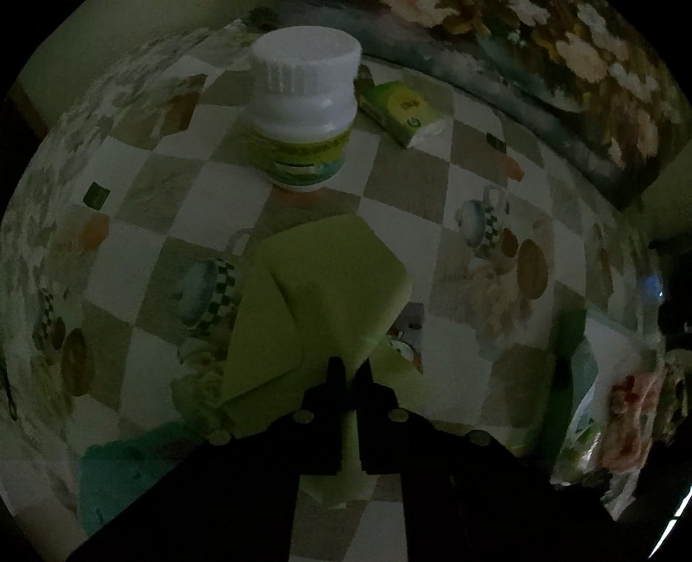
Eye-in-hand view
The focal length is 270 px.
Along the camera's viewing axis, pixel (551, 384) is 16.4 cm out.
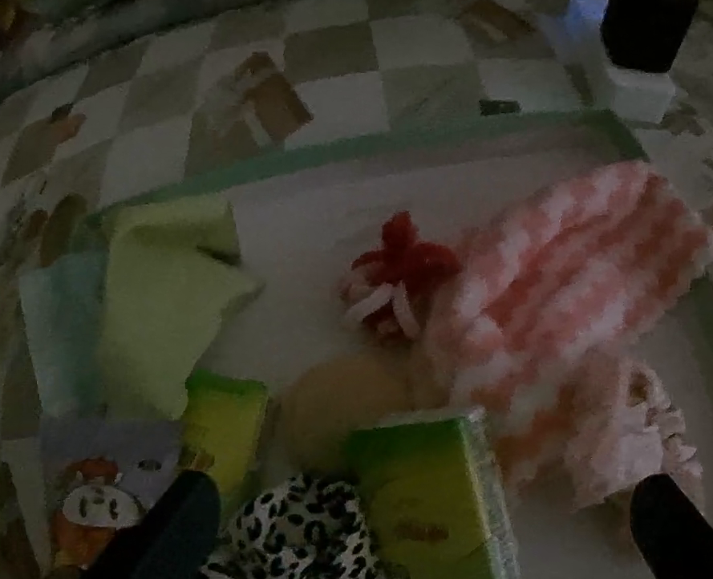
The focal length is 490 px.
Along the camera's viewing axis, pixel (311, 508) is 15.3 cm out.
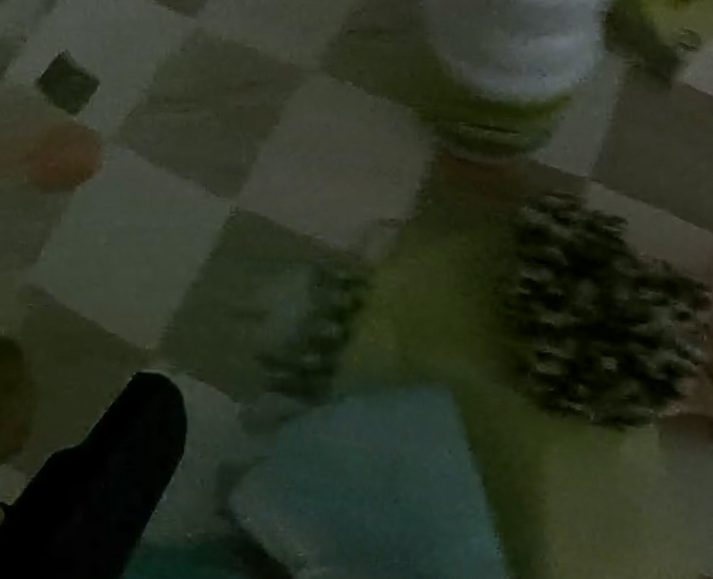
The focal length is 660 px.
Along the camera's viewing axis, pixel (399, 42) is 26.1 cm out.
